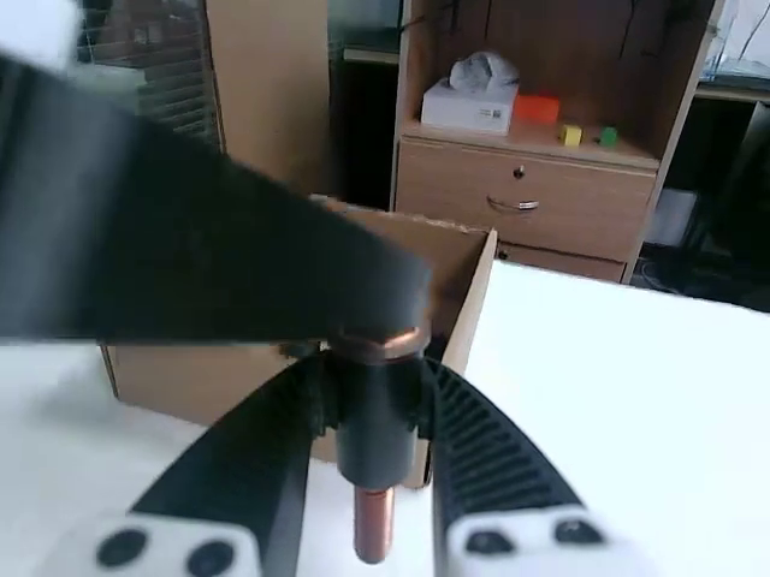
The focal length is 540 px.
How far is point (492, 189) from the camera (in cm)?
109.0
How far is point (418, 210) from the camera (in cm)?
116.5
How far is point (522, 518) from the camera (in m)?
0.080
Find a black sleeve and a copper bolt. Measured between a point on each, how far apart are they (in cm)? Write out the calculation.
Black sleeve: pixel (375, 434), depth ≈ 12.3 cm
Copper bolt: pixel (374, 529), depth ≈ 14.1 cm
Difference across the image ≈ 3.0 cm
Depth difference = 14.1 - 12.3 = 1.8 cm
Total distance = √(difference across the image² + depth difference²) = √(3.0² + 1.8²) = 3.5 cm
